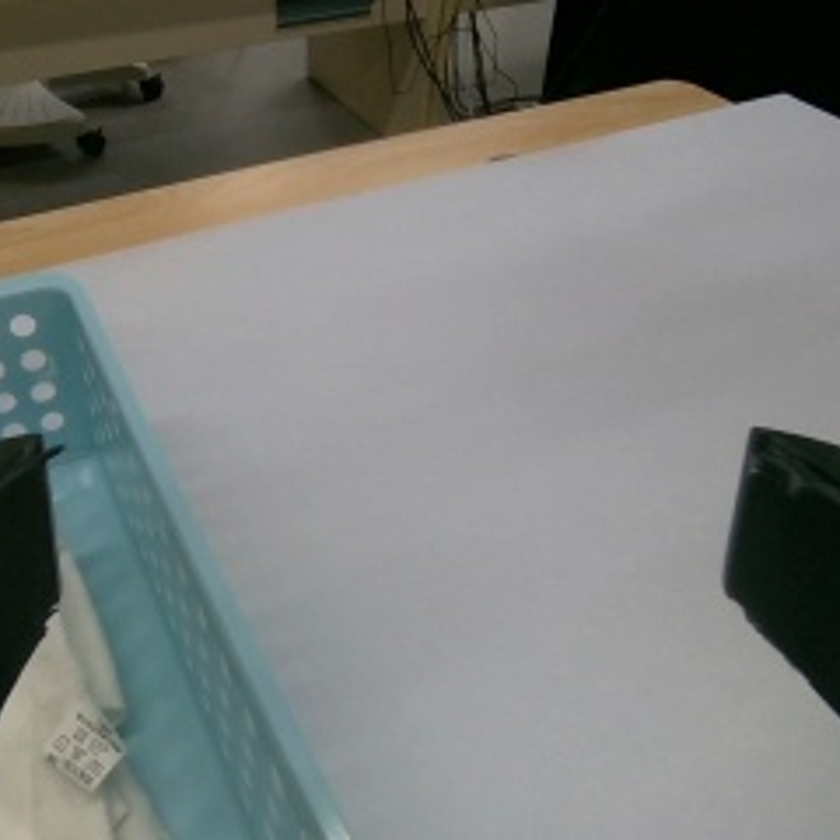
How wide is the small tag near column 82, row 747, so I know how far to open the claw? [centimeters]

1.8 centimeters or so.

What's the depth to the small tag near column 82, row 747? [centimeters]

I'd say 20.6 centimeters.

